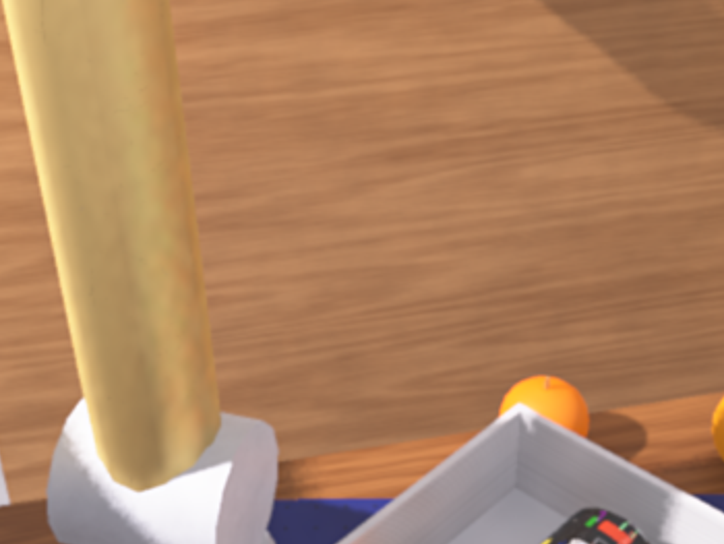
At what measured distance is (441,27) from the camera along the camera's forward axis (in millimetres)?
1204

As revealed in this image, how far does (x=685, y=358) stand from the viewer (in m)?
1.497

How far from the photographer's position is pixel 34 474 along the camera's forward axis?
139.1 cm

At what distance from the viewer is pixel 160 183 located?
2.097ft

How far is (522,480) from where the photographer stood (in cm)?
92.7

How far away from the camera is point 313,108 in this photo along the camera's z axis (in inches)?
48.10
